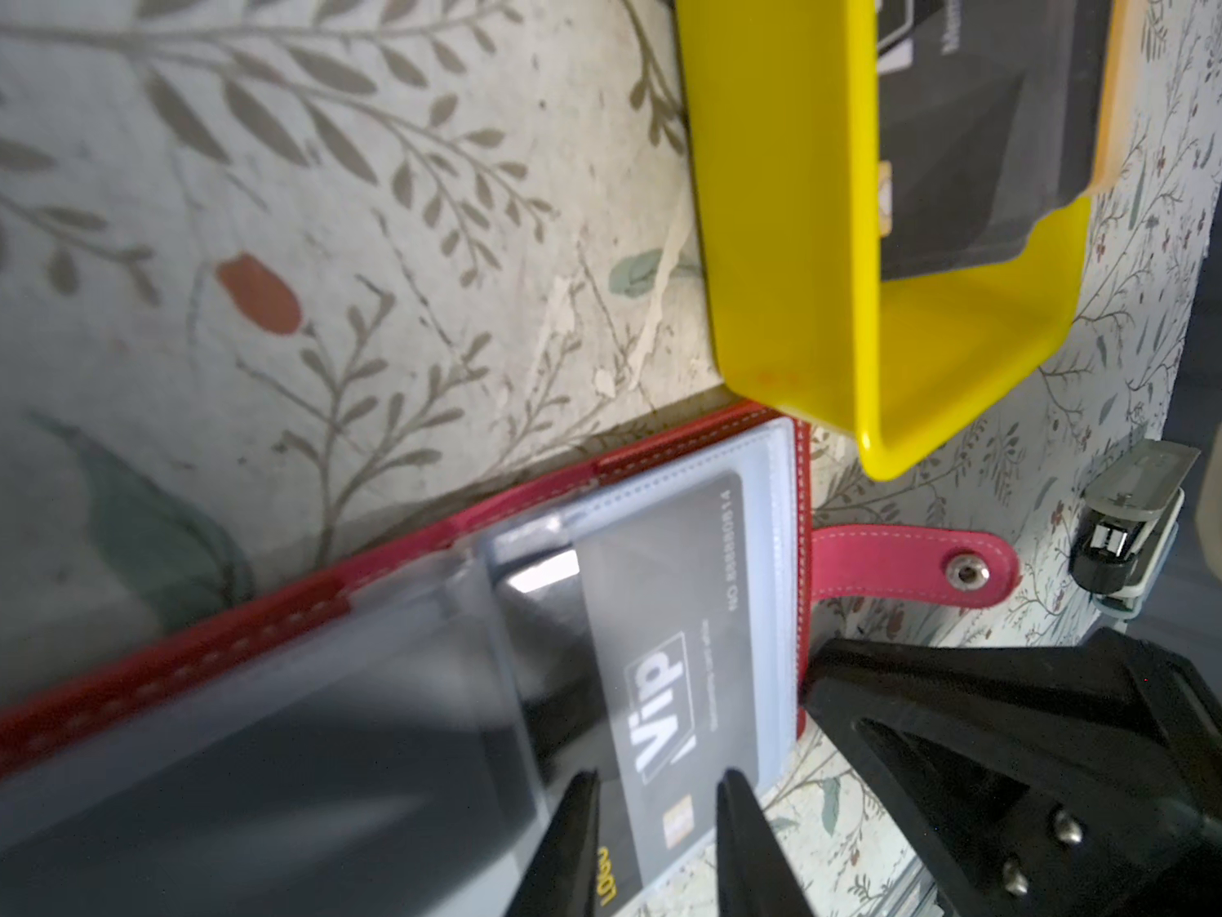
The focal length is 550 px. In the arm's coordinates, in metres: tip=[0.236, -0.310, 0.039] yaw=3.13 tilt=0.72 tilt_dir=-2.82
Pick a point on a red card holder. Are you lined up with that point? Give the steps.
Red card holder: at (886, 563)
Where the gripper would land if lowered straight down: (598, 758)
Gap right in the image ≈ 0.090 m
Gap up in the image ≈ 0.017 m
Image right, in the arm's axes = (cos(yaw), sin(yaw)) = (cos(3.13), sin(3.13)) = (-1.000, 0.012)
Image up, in the arm's axes = (-sin(yaw), cos(yaw)) = (-0.012, -1.000)
Move = gap right × image right + gap up × image up = 0.090 × (-1.000, 0.012) + 0.017 × (-0.012, -1.000) = (-0.090, -0.016) m
New position = tip + move = (0.236, -0.310) + (-0.090, -0.016) = (0.146, -0.326) m
Length of the move = √((-0.090)² + (-0.016)²) = 0.091 m
Lined up (within 0.02 m)? 0.091 ≥ 0.02, so no
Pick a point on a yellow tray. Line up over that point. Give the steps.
Yellow tray: at (951, 338)
Where the gripper would land if lowered straight down: (598, 758)
Gap right in the image ≈ 0.088 m
Gap up in the image ≈ 0.073 m
Image right, in the arm's axes = (cos(yaw), sin(yaw)) = (cos(3.13), sin(3.13)) = (-1.000, 0.012)
Image up, in the arm's axes = (-sin(yaw), cos(yaw)) = (-0.012, -1.000)
Move = gap right × image right + gap up × image up = 0.088 × (-1.000, 0.012) + 0.073 × (-0.012, -1.000) = (-0.089, -0.072) m
New position = tip + move = (0.236, -0.310) + (-0.089, -0.072) = (0.147, -0.382) m
Length of the move = √((-0.089)² + (-0.072)²) = 0.114 m
Lined up before the move (within 0.02 m)? 0.114 ≥ 0.02, so no
